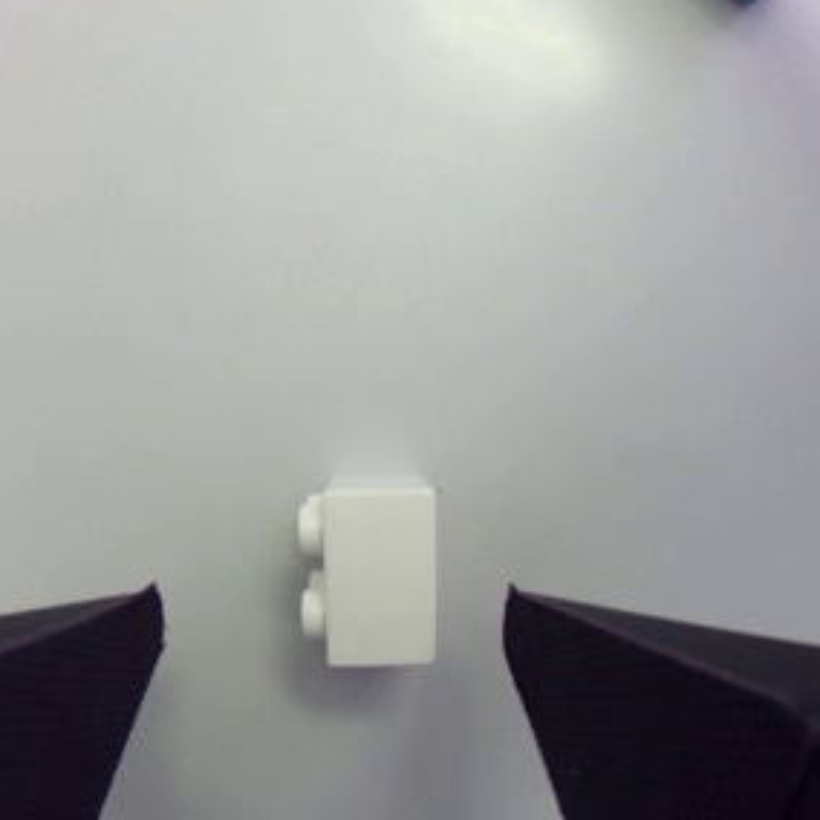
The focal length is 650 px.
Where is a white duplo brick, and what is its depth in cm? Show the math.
Position in the image: (373, 570)
Endpoints: (368, 477), (368, 665)
Apparent span = 665 - 477 = 188 px
Physical span ≈ 3.3 cm
Depth = focal length × physical span / apparent span = 650 × 3.3 / 188 = 11.4 cm
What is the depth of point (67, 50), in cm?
14.1
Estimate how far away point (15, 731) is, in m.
0.061
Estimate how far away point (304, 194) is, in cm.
13.9
